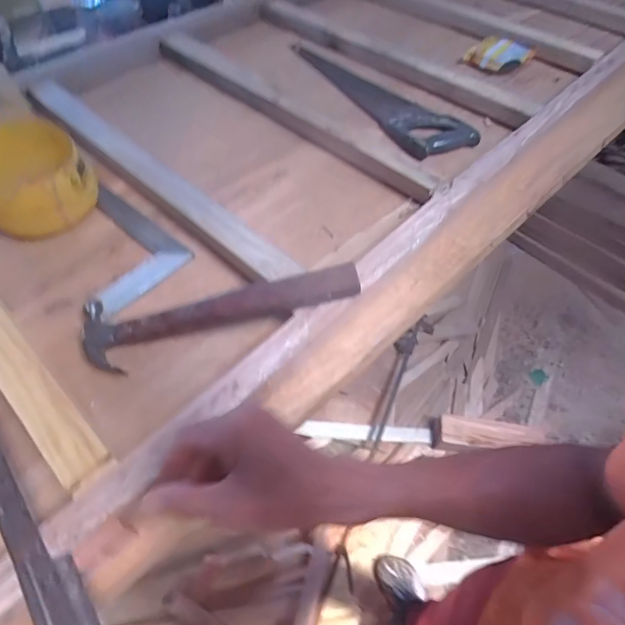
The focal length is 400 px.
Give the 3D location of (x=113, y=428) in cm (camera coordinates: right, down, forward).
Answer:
(-21.5, 12.6, 43.4)

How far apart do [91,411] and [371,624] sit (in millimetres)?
1192

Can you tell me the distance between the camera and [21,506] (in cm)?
33.5

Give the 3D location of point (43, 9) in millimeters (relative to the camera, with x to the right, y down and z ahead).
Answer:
(-1253, -1410, 1867)

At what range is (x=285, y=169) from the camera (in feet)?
2.28

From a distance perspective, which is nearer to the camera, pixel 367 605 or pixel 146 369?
pixel 146 369

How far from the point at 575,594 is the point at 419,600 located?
1.08 metres

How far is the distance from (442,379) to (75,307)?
4.569ft

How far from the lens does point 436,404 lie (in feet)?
5.10

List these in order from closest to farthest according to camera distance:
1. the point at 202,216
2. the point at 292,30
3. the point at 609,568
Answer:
the point at 609,568, the point at 202,216, the point at 292,30

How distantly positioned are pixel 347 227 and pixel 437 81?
43.1 cm

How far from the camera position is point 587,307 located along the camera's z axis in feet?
6.29

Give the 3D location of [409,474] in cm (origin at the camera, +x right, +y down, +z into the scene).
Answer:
(7.7, 12.9, 31.9)

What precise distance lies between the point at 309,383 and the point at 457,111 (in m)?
0.65

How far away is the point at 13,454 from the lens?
0.41 meters

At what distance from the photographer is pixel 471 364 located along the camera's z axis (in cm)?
164.5

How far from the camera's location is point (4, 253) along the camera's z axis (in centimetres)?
56.1

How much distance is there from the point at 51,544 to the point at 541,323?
1.97m

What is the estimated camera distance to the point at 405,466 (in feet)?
1.09

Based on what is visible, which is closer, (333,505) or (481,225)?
(333,505)

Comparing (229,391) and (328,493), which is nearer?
(328,493)

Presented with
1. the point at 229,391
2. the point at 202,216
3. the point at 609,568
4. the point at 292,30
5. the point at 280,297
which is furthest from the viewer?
the point at 292,30

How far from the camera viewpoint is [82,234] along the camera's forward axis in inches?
23.31
